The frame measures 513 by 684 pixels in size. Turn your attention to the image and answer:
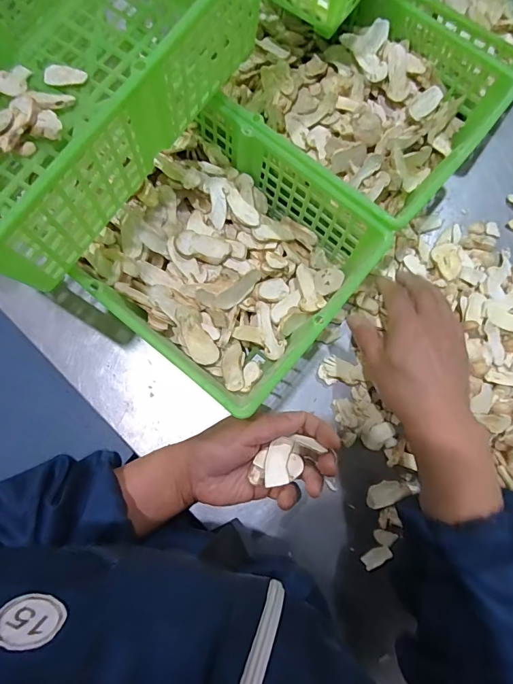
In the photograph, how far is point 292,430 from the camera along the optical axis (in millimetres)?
357

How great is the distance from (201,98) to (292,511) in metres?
0.404

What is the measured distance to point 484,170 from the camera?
1.607 feet

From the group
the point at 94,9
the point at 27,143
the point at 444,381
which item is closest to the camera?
the point at 444,381

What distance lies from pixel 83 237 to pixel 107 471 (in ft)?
0.654

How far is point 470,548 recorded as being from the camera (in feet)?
0.852

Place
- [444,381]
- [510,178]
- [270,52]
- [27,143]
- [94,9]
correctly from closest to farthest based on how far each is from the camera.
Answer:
[444,381]
[27,143]
[94,9]
[270,52]
[510,178]

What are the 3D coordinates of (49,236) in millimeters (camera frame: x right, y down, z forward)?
(-147, -75, 280)

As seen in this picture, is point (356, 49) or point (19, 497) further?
point (356, 49)

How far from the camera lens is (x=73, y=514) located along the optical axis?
31.9 centimetres

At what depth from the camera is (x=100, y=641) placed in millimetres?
181

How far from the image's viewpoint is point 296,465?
0.371 meters

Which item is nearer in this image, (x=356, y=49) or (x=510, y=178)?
(x=356, y=49)

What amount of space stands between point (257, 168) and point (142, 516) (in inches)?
13.88

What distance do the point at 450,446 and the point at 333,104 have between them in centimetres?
33.5

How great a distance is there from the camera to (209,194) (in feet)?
1.286

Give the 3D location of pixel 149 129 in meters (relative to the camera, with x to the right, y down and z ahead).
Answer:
(-0.084, -0.167, 0.309)

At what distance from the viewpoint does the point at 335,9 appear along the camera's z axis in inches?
14.09

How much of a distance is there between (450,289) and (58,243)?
38.8cm

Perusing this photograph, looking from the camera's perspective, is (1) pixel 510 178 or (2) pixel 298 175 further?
(1) pixel 510 178

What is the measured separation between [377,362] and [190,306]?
0.182m

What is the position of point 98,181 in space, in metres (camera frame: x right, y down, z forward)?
(-0.117, -0.119, 0.291)

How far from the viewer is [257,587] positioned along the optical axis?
23.9 cm
